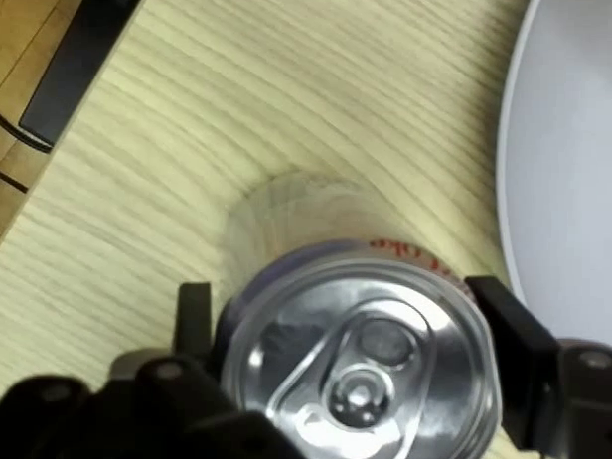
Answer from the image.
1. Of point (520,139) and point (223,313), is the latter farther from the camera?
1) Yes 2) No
2) No
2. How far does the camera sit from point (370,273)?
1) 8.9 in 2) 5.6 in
2) 5.6 in
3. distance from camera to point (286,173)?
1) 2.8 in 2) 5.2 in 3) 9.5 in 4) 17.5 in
3) 9.5 in
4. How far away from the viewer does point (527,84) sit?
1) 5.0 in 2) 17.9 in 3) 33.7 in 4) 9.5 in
4) 9.5 in
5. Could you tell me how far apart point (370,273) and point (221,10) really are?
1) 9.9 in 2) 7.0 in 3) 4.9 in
3) 4.9 in
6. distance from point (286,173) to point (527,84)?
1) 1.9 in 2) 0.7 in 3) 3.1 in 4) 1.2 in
3) 3.1 in
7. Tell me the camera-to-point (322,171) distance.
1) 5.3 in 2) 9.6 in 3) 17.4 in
2) 9.6 in
